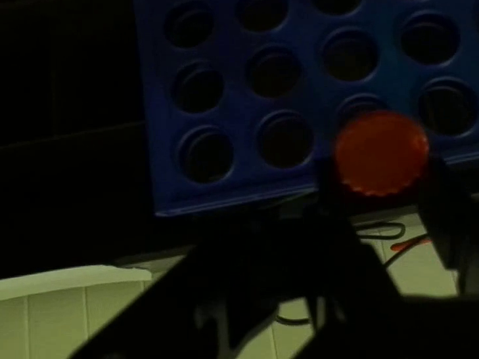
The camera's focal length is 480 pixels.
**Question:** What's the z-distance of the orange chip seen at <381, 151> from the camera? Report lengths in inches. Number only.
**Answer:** 6.0

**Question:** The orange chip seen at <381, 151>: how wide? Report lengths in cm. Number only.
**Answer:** 3.0

